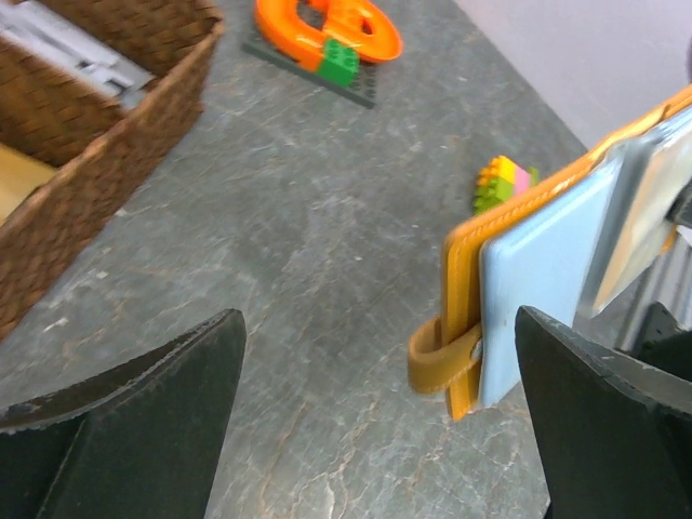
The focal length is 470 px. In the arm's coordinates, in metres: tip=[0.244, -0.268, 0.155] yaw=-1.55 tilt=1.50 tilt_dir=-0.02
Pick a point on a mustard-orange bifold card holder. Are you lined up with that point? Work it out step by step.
Mustard-orange bifold card holder: pixel (446, 357)
Going straight down, the gripper lands at: (254, 429)
Gap right in the picture ≈ 0.023 m
Gap up in the picture ≈ -0.009 m, after correcting for the viewing angle (in raw pixels, the point is above the landing spot)
Picture right, in the arm's axes = (cos(yaw), sin(yaw)) = (cos(-1.55), sin(-1.55)) = (0.021, -1.000)
Picture up, in the arm's axes = (-sin(yaw), cos(yaw)) = (1.000, 0.021)
Move = gap right × picture right + gap up × picture up = 0.023 × (0.021, -1.000) + (-0.009) × (1.000, 0.021) = (-0.009, -0.023) m
New position = tip + move = (0.244, -0.268) + (-0.009, -0.023) = (0.235, -0.291) m
Distance to move = √((-0.009)² + (-0.023)²) = 0.025 m
Lined up (within 0.02 m)? 0.025 ≥ 0.02, so no
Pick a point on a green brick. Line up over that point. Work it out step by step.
Green brick: pixel (337, 69)
Going straight down, the gripper lands at: (254, 429)
Gap right in the picture ≈ 0.017 m
Gap up in the picture ≈ 0.301 m
Picture right, in the arm's axes = (cos(yaw), sin(yaw)) = (cos(-1.55), sin(-1.55)) = (0.021, -1.000)
Picture up, in the arm's axes = (-sin(yaw), cos(yaw)) = (1.000, 0.021)
Move = gap right × picture right + gap up × picture up = 0.017 × (0.021, -1.000) + 0.301 × (1.000, 0.021) = (0.301, -0.011) m
New position = tip + move = (0.244, -0.268) + (0.301, -0.011) = (0.545, -0.279) m
Distance to move = √(0.301² + (-0.011)²) = 0.301 m
Lined up before moving (within 0.02 m)? 0.301 ≥ 0.02, so no
